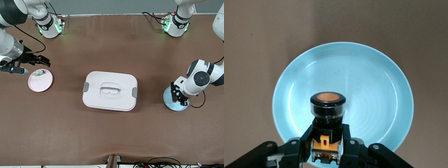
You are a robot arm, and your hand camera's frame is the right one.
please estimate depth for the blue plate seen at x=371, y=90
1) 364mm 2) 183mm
2) 183mm
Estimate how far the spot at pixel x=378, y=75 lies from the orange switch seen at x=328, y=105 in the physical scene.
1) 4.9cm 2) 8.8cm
2) 8.8cm
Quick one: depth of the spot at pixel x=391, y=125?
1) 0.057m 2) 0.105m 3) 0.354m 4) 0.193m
4) 0.193m
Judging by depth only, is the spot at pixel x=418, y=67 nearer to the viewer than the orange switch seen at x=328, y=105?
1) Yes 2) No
2) No
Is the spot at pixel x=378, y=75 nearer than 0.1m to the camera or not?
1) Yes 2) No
2) No
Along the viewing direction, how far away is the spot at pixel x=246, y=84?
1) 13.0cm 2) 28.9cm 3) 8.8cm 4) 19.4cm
4) 19.4cm
